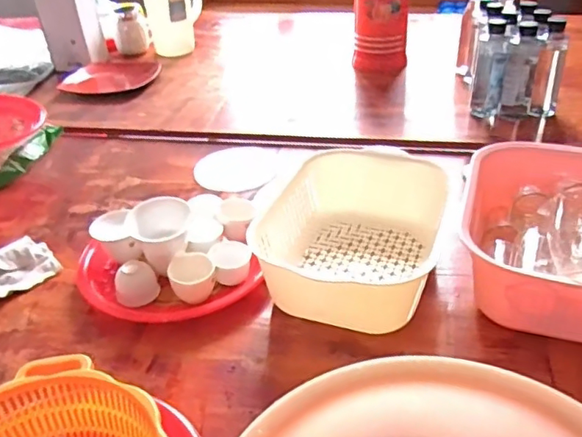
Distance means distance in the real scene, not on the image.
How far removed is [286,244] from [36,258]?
35.5cm

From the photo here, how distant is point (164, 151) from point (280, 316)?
50.1 cm

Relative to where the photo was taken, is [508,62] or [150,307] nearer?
[150,307]

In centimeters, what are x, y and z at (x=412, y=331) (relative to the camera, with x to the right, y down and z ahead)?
(13.9, 12.8, 63.5)

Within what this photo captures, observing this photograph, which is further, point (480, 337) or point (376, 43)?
point (376, 43)

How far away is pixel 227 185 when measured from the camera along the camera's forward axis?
95.2cm

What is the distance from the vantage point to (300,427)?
442 millimetres

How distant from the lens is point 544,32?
3.268ft

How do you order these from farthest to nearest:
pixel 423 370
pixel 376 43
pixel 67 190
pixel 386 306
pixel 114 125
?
pixel 376 43, pixel 114 125, pixel 67 190, pixel 386 306, pixel 423 370

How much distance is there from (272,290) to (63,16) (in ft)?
3.44

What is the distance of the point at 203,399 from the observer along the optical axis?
58.4 cm

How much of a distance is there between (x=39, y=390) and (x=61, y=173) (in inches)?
23.58

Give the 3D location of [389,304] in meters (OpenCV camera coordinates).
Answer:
(0.111, 0.097, 0.628)

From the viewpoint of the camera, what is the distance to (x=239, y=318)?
26.40 inches

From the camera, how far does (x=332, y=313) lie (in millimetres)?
642

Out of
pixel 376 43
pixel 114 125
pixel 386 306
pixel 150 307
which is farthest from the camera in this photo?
pixel 376 43

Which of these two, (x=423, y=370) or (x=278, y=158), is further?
(x=278, y=158)

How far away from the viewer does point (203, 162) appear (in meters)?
1.00

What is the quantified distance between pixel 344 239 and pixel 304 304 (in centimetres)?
17.3

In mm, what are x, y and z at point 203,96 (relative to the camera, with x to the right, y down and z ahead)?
(-192, -268, 1230)

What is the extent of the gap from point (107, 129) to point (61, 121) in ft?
0.33

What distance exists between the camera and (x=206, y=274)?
2.220 feet

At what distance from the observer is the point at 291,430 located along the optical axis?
1.432 ft
